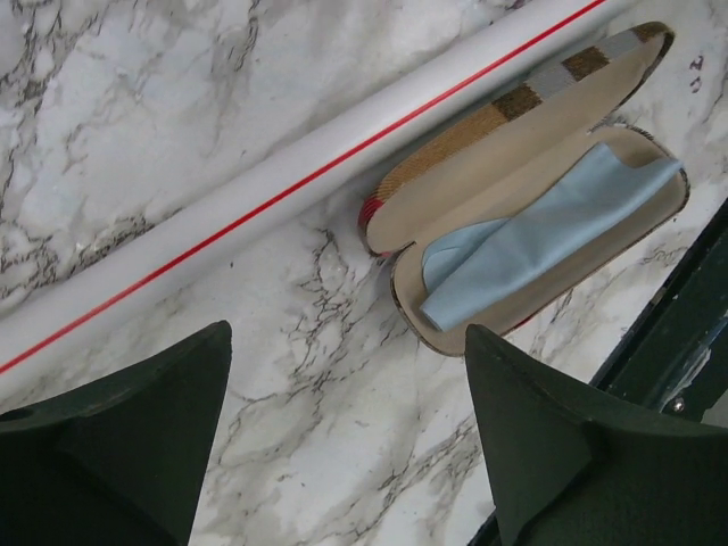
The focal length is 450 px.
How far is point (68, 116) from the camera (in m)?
0.162
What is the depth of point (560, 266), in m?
0.214
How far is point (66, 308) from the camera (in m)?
0.159
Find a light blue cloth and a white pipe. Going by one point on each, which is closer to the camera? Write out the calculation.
Light blue cloth: at (479, 264), depth ≈ 21.8 cm
White pipe: at (84, 307), depth ≈ 16.0 cm
Comparison: 16.0 < 21.8
Closer: white pipe
